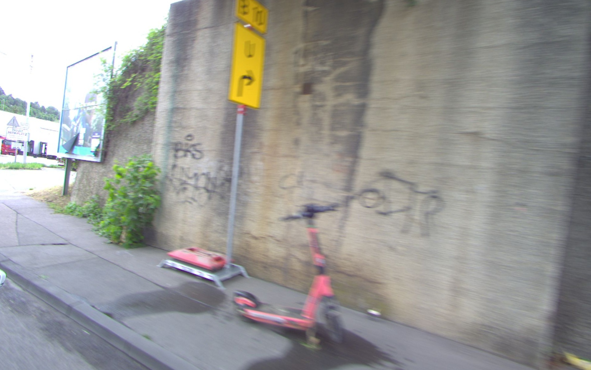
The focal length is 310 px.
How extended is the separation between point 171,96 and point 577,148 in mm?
5583

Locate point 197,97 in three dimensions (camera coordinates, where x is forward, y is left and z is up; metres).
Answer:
(5.08, 1.58, 1.37)

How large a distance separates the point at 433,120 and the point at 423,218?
102 centimetres

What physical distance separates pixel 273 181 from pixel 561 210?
10.1 feet

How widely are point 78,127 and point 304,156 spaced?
25.7 ft

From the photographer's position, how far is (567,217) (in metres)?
3.21

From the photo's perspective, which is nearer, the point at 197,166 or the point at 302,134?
the point at 302,134

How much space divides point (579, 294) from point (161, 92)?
6310 millimetres

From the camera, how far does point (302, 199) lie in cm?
402

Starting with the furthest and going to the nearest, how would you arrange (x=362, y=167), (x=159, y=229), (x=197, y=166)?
(x=159, y=229), (x=197, y=166), (x=362, y=167)

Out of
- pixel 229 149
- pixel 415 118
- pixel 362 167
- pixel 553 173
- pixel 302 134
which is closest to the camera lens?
pixel 553 173

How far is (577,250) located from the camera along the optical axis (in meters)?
3.13

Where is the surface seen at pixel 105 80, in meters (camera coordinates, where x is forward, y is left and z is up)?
(7.20, 4.34, 2.30)

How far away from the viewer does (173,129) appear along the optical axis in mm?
5307

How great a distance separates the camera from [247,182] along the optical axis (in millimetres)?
4456

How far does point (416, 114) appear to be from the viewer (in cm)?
343

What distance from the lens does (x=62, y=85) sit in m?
9.81

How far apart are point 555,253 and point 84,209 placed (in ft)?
28.6

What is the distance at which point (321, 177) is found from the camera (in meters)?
3.90

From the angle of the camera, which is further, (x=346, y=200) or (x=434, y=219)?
(x=346, y=200)

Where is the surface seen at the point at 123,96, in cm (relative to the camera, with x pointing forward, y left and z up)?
(731, 401, 199)

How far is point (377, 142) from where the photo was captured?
3.59 metres

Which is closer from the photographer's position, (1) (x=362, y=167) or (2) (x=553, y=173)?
(2) (x=553, y=173)
